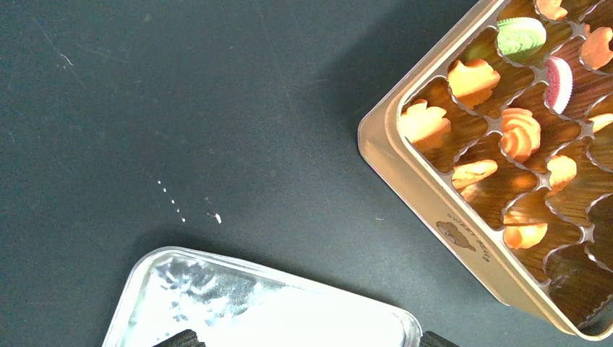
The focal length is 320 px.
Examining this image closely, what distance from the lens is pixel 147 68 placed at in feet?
0.61

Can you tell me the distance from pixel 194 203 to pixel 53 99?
0.10 metres

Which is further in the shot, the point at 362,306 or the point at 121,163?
the point at 362,306

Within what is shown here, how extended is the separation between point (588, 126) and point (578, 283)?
0.10 metres

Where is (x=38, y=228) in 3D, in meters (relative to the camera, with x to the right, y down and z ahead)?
(-0.150, 0.029, 0.173)

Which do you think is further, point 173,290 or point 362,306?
point 362,306

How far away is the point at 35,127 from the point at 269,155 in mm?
132

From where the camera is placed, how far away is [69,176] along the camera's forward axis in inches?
6.95

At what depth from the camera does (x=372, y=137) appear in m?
0.18

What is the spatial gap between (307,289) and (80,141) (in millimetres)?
160

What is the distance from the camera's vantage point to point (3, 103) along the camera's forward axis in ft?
0.56

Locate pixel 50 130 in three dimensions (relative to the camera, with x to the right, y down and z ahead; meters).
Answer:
(-0.146, -0.026, 0.176)

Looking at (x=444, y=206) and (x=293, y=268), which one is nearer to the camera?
(x=444, y=206)

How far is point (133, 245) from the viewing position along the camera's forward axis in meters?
0.18

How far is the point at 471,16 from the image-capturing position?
18.2 cm

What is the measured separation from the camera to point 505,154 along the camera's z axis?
179mm

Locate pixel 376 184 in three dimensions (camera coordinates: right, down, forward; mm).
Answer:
(45, 6, 212)

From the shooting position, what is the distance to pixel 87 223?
0.18 metres

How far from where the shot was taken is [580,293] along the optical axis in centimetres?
19.4

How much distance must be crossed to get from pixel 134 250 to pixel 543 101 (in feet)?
0.84
